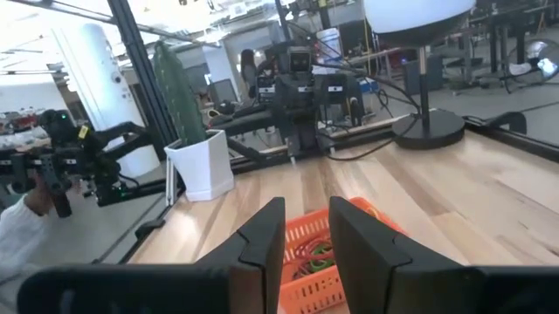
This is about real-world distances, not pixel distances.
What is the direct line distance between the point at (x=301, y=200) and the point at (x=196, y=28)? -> 4.61 m
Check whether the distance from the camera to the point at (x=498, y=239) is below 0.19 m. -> nope
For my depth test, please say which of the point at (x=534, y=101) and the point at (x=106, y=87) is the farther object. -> the point at (x=106, y=87)
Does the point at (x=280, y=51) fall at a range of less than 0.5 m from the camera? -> nope
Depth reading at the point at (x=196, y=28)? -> 4.40 m
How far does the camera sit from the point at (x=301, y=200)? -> 0.55 m
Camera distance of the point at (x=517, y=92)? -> 3.32 m
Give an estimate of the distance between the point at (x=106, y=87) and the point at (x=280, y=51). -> 3.89 m
